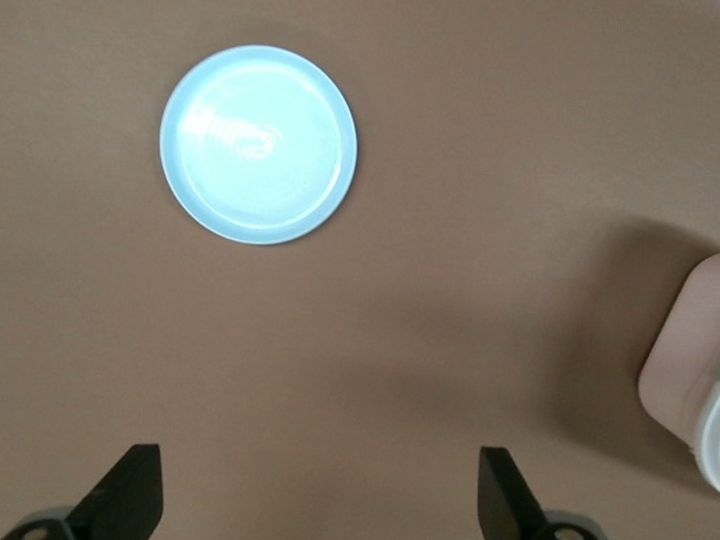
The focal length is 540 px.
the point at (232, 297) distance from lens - 54.5 centimeters
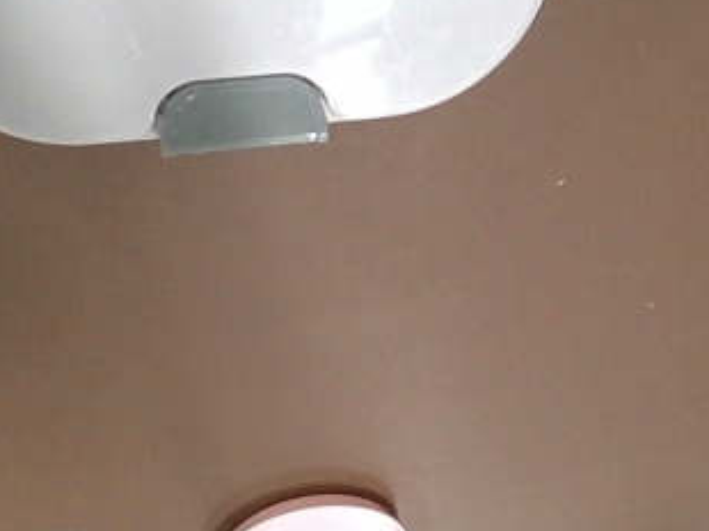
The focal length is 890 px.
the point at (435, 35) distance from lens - 33.5 centimeters
